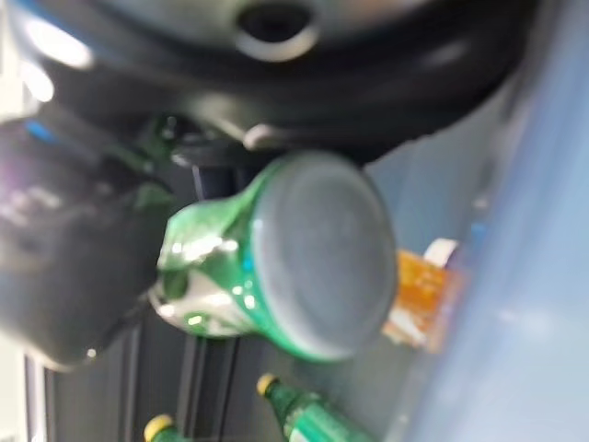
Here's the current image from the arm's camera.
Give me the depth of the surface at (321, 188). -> 6.2 centimeters
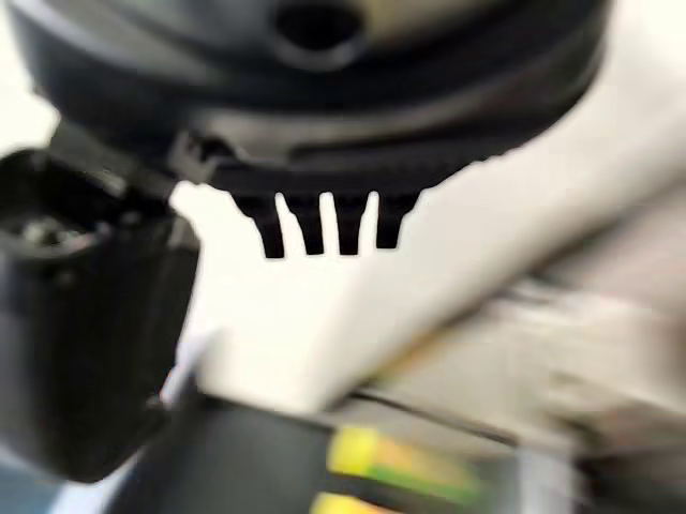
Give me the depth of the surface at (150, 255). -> 6.7 centimeters
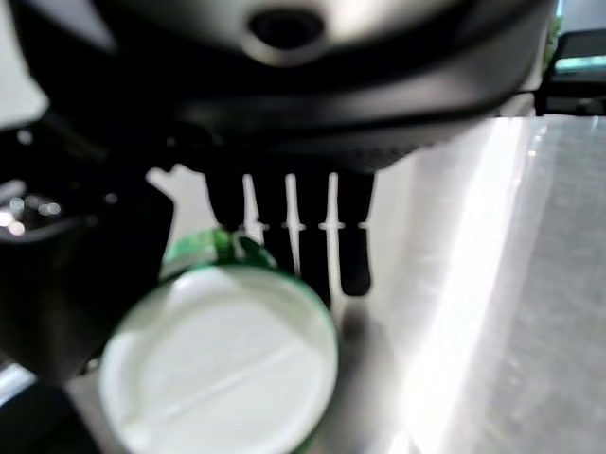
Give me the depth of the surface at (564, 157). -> 23.8 centimeters
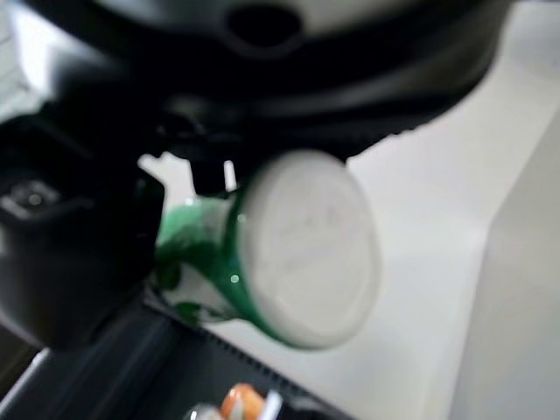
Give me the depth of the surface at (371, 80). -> 4.6 centimeters
